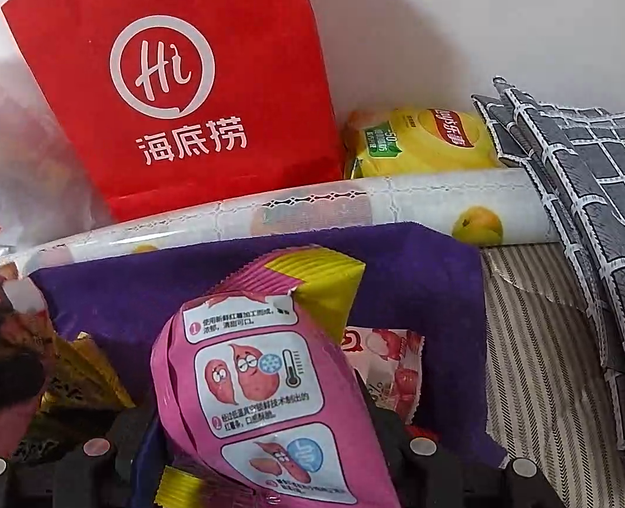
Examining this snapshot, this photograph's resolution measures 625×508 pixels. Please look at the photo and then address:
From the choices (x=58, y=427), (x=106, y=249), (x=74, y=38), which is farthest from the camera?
(x=106, y=249)

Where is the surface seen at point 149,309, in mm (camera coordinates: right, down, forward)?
(-121, 41, 249)

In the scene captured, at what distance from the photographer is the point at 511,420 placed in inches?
6.33

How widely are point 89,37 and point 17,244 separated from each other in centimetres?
23.2

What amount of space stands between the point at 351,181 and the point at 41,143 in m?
0.305

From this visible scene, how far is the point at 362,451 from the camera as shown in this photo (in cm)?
6.8

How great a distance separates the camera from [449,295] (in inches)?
7.58

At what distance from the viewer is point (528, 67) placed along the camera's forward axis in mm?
298

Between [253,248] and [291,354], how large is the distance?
169 millimetres

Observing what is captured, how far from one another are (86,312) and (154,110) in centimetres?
17.5

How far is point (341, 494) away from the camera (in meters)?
0.064

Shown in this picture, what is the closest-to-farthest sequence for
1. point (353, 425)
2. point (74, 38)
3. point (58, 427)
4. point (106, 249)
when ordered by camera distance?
point (353, 425) → point (58, 427) → point (74, 38) → point (106, 249)

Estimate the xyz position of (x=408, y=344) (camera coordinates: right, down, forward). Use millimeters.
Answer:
(52, 46, 183)

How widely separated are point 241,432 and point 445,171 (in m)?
0.241

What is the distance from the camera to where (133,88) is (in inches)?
9.01

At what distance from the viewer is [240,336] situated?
82 mm

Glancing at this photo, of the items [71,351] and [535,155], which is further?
[535,155]

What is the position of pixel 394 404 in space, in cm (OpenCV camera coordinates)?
(4.0, 6.9, 15.6)

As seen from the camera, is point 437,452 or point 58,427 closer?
point 437,452

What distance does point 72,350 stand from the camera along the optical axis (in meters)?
0.164

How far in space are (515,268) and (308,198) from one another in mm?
160

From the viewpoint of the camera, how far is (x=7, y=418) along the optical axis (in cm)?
8.9
